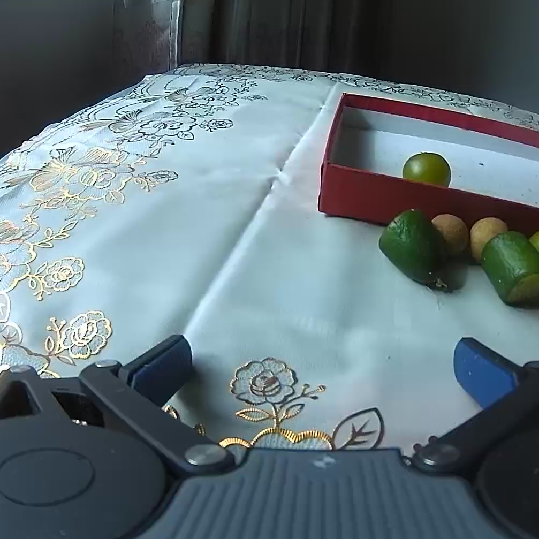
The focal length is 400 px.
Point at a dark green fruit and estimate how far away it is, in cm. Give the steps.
Position in the image: (410, 241)
Opposite edges: (391, 221), (439, 270)
Apparent size = sqrt((439 - 391)^2 + (270 - 221)^2) = 69 px
Actual size: about 3.6 cm
Depth = focal length * actual size / apparent size = 400 * 3.6 / 69 = 20.9 cm
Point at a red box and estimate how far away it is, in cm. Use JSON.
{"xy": [529, 179], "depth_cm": 34.2}
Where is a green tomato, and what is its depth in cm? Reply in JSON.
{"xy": [431, 169], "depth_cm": 26.0}
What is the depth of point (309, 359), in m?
0.16
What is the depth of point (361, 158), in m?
0.33
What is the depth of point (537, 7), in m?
0.92
